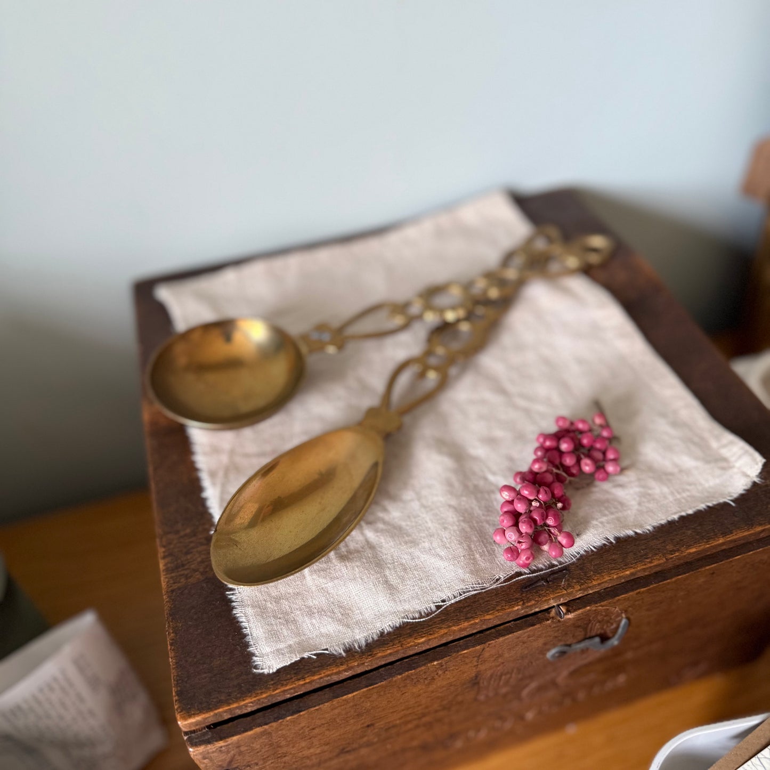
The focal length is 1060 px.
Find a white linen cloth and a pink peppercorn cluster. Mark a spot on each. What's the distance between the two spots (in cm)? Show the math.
White linen cloth: pixel (451, 427), depth ≈ 40.9 cm
Pink peppercorn cluster: pixel (549, 484), depth ≈ 37.3 cm
Offset in the image plane ≈ 3.7 cm
Depth offset = 40.9 - 37.3 = 3.6 cm
Straight-line distance = √(offset in the image plane² + depth offset²) = √(3.7² + 3.6²) = 5.2 cm
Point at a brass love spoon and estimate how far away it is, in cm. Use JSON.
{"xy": [278, 357], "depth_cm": 42.8}
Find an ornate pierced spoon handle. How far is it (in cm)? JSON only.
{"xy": [470, 292], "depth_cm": 45.3}
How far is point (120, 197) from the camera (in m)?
0.46
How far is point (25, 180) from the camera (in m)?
0.44
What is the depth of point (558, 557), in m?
0.36
